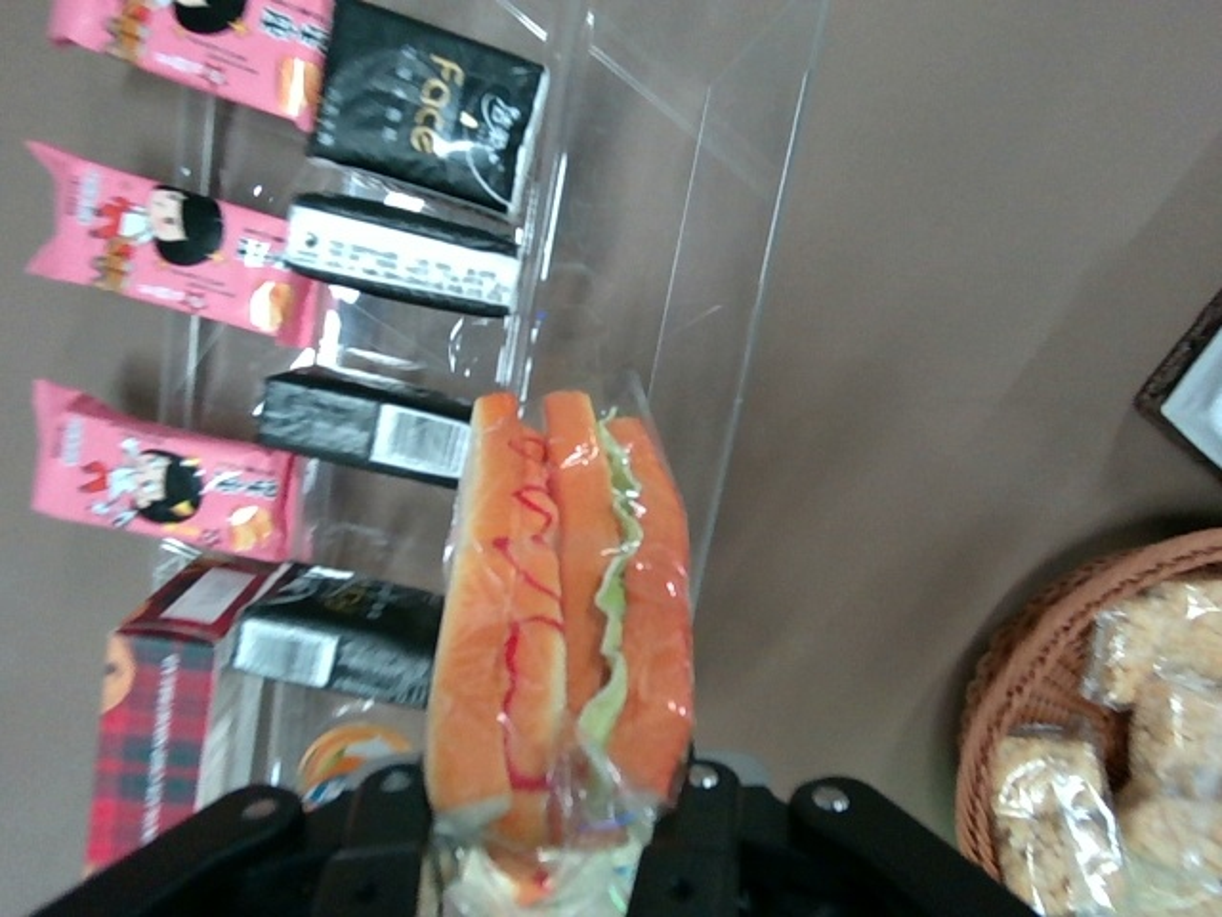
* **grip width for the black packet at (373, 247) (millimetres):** 28
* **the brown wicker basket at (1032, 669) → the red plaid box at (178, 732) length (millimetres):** 414
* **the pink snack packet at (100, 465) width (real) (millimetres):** 49
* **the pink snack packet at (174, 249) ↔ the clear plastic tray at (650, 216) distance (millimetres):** 217
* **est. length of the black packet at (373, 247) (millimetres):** 73
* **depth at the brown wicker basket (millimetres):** 394
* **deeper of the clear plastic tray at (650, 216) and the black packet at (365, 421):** clear plastic tray
